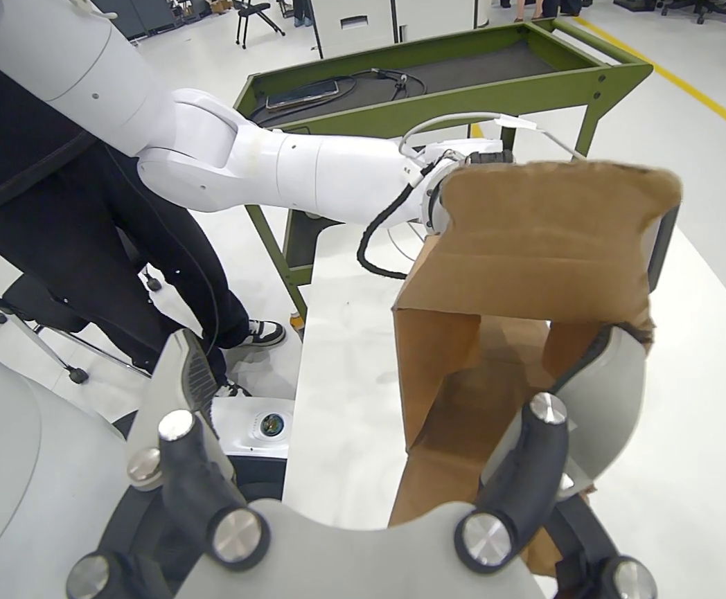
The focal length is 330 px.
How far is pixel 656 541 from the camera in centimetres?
27.1

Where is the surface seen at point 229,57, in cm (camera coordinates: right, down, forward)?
(-115.2, -206.4, 285.7)

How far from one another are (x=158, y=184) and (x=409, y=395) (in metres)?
0.35

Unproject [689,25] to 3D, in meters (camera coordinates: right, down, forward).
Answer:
(2.873, -2.430, 2.562)

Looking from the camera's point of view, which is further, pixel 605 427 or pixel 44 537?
pixel 44 537

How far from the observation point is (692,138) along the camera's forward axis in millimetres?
1610

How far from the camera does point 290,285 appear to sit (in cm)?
78.7

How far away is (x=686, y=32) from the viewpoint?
245.9cm

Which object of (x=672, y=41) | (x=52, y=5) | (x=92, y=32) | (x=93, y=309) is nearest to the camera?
(x=52, y=5)

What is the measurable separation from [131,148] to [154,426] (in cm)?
34.6

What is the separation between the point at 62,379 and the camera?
1164mm

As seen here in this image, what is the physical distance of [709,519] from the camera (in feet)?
0.88

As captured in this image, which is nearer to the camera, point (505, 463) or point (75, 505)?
point (505, 463)

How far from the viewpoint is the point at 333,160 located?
0.31 metres

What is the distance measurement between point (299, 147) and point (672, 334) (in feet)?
1.61

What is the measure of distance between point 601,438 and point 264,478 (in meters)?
0.69

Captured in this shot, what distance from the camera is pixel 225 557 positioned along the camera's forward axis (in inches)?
2.06

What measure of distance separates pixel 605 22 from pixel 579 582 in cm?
437.0

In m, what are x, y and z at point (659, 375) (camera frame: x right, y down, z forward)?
(0.346, 0.089, 0.360)

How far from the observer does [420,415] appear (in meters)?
0.14

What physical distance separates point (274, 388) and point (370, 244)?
0.64m

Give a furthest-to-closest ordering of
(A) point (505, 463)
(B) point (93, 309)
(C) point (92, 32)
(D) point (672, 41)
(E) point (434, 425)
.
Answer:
1. (D) point (672, 41)
2. (B) point (93, 309)
3. (C) point (92, 32)
4. (E) point (434, 425)
5. (A) point (505, 463)
